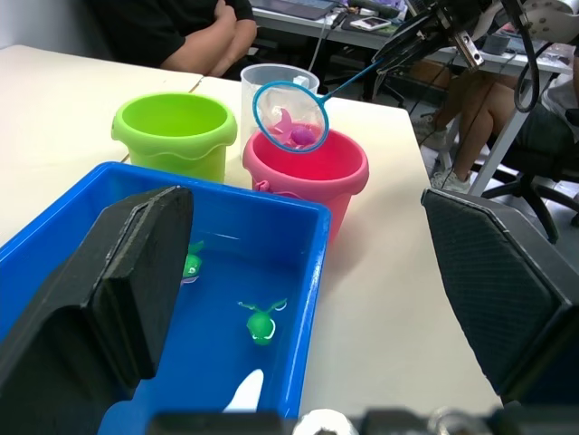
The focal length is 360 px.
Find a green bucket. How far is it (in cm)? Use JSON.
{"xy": [177, 129], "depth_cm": 38.8}
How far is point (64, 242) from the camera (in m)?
0.251
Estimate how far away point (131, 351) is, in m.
0.065
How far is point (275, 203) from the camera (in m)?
0.281
